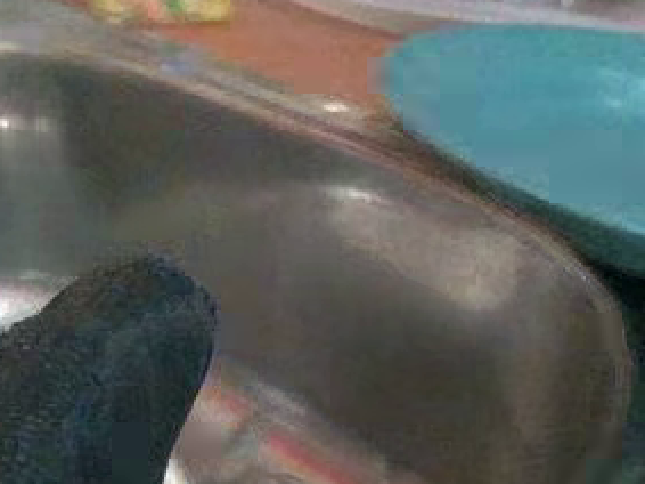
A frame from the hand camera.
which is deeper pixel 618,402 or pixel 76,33 pixel 76,33
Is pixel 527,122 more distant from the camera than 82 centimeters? no
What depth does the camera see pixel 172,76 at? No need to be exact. 42 centimeters
